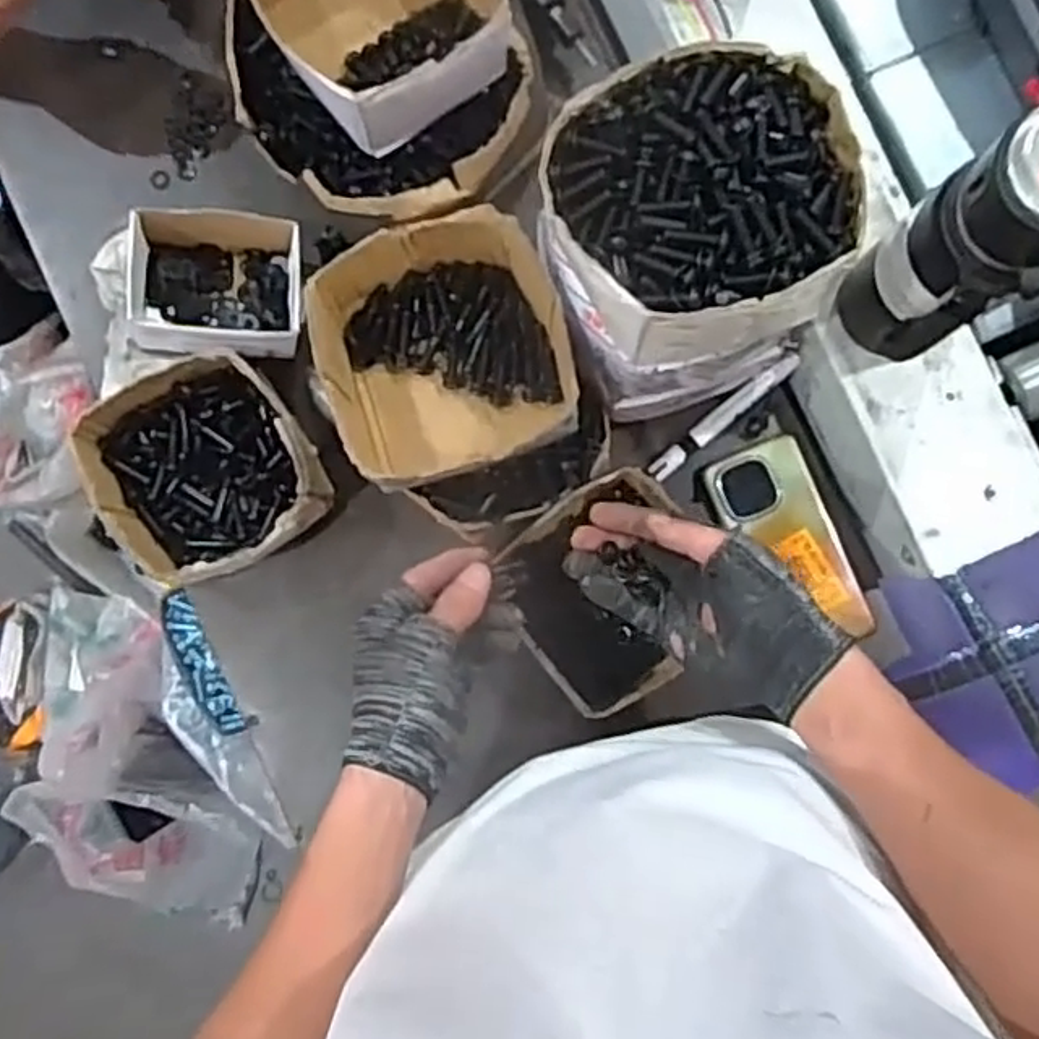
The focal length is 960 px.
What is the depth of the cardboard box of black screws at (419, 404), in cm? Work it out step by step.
Edge pixels: (405, 224), (475, 470)
True span across the view ≈ 16.8 cm
Span in the image = √((475 - 405)² + (470 - 224)²) = 256 px
Distance = focal length × true span / span in the image = 960 × 16.8 / 256 = 63.0 cm
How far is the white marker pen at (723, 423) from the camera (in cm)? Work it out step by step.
Edge pixels: (651, 476), (797, 354)
True span across the view ≈ 14.6 cm
Span in the image = √((797 - 651)² + (476 - 354)²) = 190 px
Distance = focal length × true span / span in the image = 960 × 14.6 / 190 = 73.8 cm
